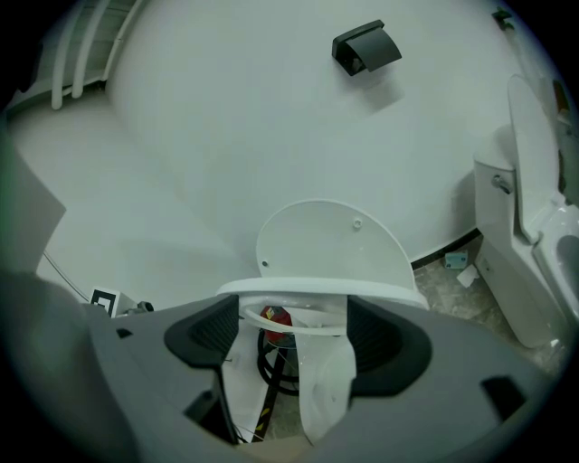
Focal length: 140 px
Where along the depth axis is pixel (407, 224), counting from the camera in cm?
51.1 cm.

depth of pixel (269, 237)
Answer in cm.
31.5 cm.

Depth reading at pixel (172, 167) in cm?
61.1 cm.

